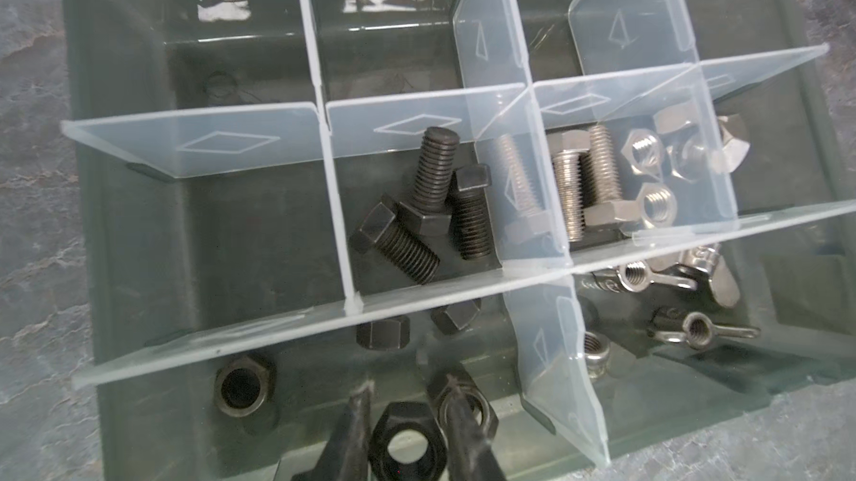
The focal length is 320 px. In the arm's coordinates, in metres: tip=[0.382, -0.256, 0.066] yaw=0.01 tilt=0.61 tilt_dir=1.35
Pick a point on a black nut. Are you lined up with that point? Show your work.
Black nut: pixel (454, 316)
Where the gripper would land if it went straight down: (406, 409)
Error right in the picture ≈ 0.025 m
Error up in the picture ≈ 0.020 m
Picture right, in the arm's axes = (cos(yaw), sin(yaw)) = (cos(0.01), sin(0.01)) = (1.000, 0.010)
Picture up, in the arm's axes = (-sin(yaw), cos(yaw)) = (-0.010, 1.000)
Move = error right × picture right + error up × picture up = 0.025 × (1.000, 0.010) + 0.020 × (-0.010, 1.000) = (0.025, 0.020) m
New position = tip + move = (0.382, -0.256) + (0.025, 0.020) = (0.407, -0.236) m
Length of the move = √(0.025² + 0.020²) = 0.032 m
Lined up (within 0.02 m)? 0.032 ≥ 0.02, so no
